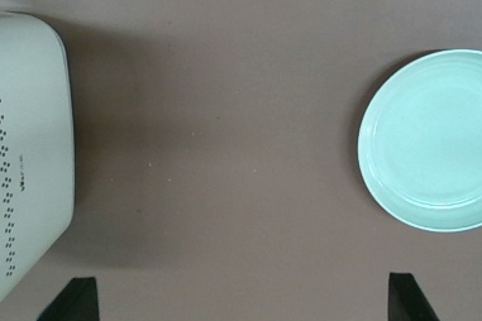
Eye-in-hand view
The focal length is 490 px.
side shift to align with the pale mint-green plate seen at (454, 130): Right: 19.9 centimeters
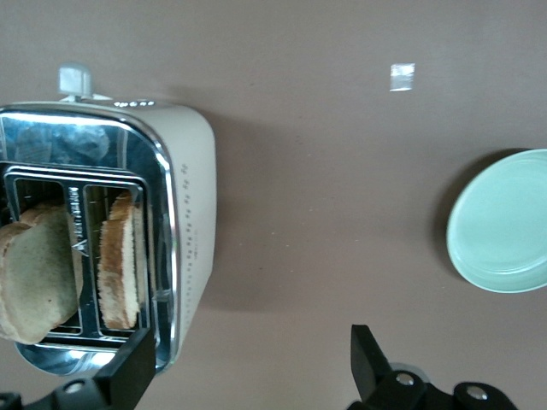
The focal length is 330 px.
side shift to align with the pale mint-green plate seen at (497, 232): Right: 30.7 centimeters
